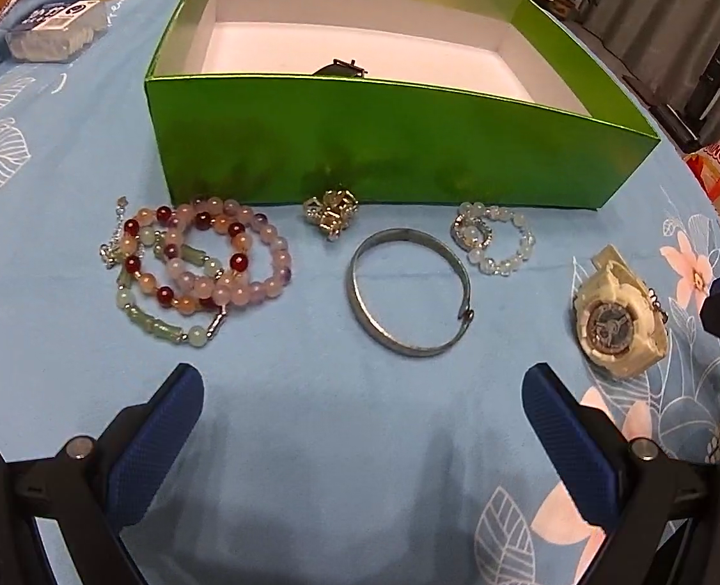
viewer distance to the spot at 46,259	14.2 centimeters
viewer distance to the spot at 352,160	16.5 centimeters
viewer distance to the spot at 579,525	13.8 centimeters
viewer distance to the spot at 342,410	14.7 centimeters
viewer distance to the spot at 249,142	14.5 centimeters
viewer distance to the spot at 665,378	18.6 centimeters
